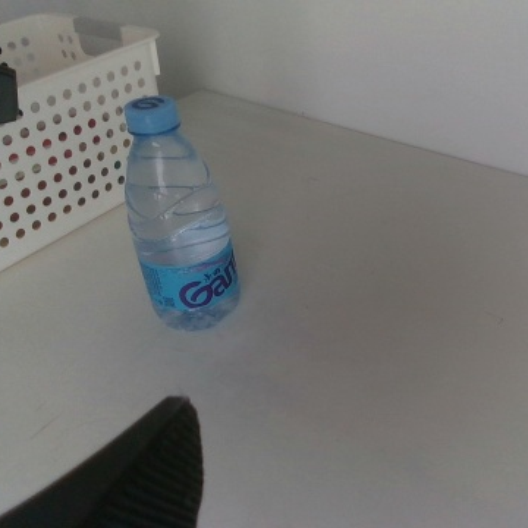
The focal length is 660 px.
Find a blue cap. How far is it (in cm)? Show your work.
Location: (151, 110)
Opposite edges: (126, 119), (176, 110)
Span in pixels = sqrt((176 - 126)^2 + (119 - 110)^2) = 51 px
Real span: about 3.0 cm
Distance from the camera = focal length * real span / span in pixels = 660 * 3.0 / 51 = 38.8 cm
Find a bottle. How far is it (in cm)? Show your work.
Location: (176, 219)
Opposite edges: (144, 97), (206, 328)
Span in pixels = sqrt((206 - 144)^2 + (328 - 97)^2) = 239 px
Real span: about 16.8 cm
Distance from the camera = focal length * real span / span in pixels = 660 * 16.8 / 239 = 46.4 cm
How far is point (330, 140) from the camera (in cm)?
77.3
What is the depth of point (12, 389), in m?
0.442
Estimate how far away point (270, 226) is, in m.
0.609
